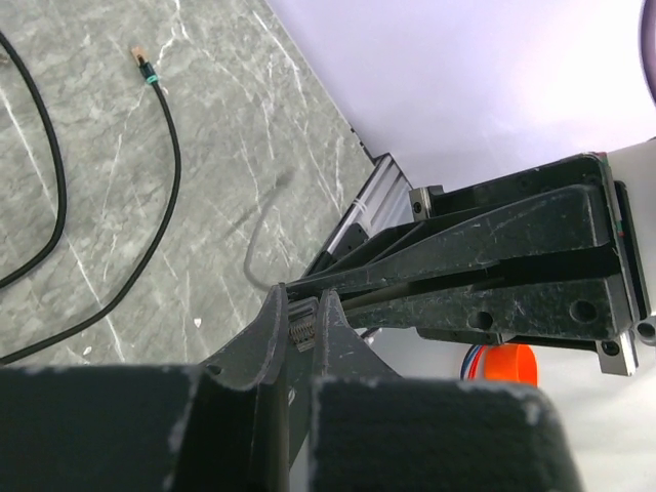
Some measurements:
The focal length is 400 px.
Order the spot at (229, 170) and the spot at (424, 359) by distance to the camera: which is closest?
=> The spot at (229, 170)
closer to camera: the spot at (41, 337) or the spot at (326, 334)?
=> The spot at (326, 334)
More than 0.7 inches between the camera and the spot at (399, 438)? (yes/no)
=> Yes
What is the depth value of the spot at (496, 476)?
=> Approximately 1.1 inches
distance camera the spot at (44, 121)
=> Approximately 13.9 inches
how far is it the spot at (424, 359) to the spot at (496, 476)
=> Approximately 28.2 inches
